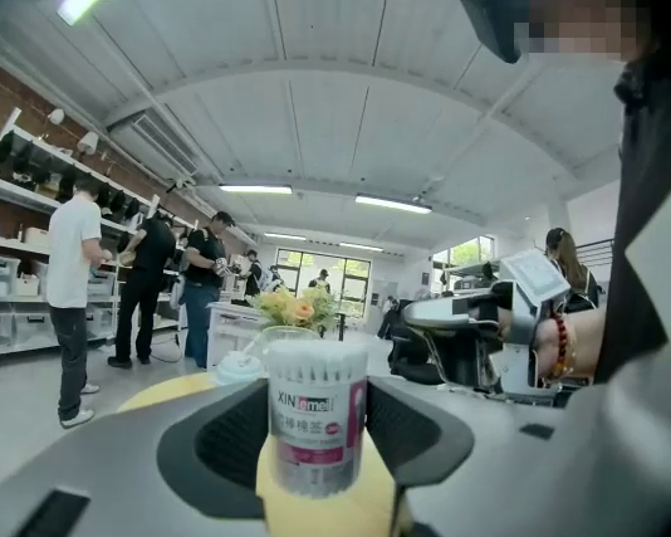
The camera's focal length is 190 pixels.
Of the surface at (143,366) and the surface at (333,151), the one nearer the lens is the surface at (143,366).
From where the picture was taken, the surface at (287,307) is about 0.37 m away.
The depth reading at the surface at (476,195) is 2.67 m.
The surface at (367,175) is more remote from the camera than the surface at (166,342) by 0.90 m.
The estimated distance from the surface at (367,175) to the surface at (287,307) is 2.91 m.
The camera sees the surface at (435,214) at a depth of 3.50 m.
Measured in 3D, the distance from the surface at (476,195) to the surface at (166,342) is 5.15 m.
